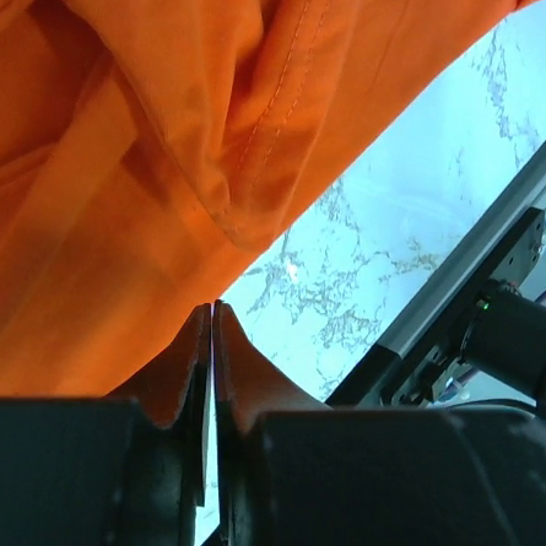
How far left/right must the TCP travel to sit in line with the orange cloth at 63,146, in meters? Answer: 0.034 m to the left, approximately.
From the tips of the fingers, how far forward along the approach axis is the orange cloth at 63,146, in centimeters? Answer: 1.0 cm in the pointing direction.
